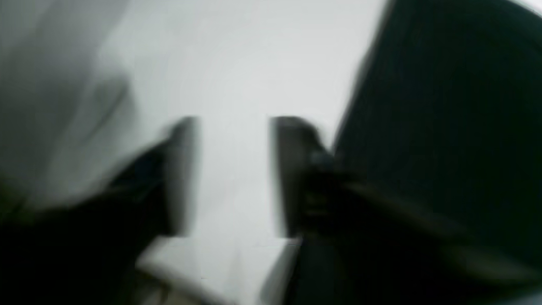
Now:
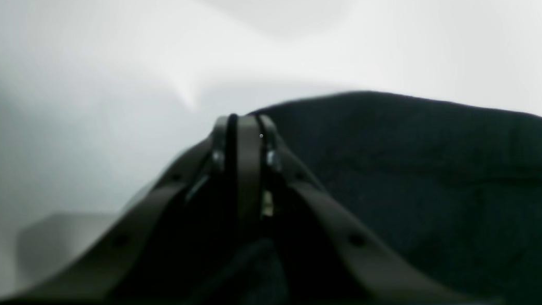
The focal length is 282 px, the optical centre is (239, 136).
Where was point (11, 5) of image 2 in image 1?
out of view
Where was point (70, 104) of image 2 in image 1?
out of view
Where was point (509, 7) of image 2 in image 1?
out of view
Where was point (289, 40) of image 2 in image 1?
out of view
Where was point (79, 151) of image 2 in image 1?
[350, 1]
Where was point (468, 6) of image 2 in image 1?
out of view
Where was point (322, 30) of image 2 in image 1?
out of view
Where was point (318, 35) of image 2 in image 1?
out of view
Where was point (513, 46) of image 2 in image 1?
out of view
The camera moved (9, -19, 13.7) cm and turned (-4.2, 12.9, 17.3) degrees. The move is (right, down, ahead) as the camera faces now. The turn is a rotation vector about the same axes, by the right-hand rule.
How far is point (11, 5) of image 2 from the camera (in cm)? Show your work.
Match in image 1: out of view, so can't triangulate
Depth ≈ 17.3 cm
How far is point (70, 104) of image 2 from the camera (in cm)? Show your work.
Match in image 1: out of view, so can't triangulate
Depth ≈ 16.3 cm
